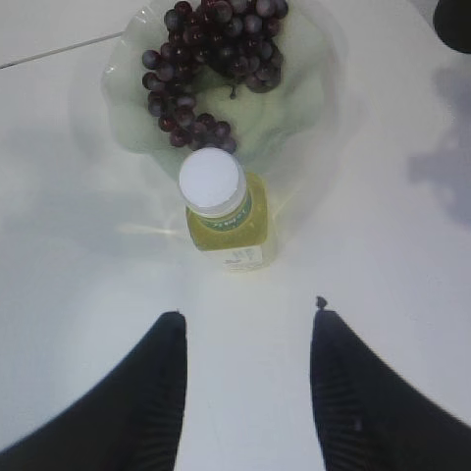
[request] With y measured downward from the top of the image, whose center has the lower y number, the dark grape at x=150, y=56 or the bottle at x=229, y=220? Format: JSON
[reply] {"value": "the dark grape"}
[request] To line the dark grape at x=150, y=56 up horizontally with the bottle at x=229, y=220 in the image, which way should it not slide, left or right? Format: JSON
[reply] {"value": "left"}
[request] Which side, left or right, should the arm veer to deliberately nudge the dark grape at x=150, y=56? Format: JSON
[reply] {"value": "left"}
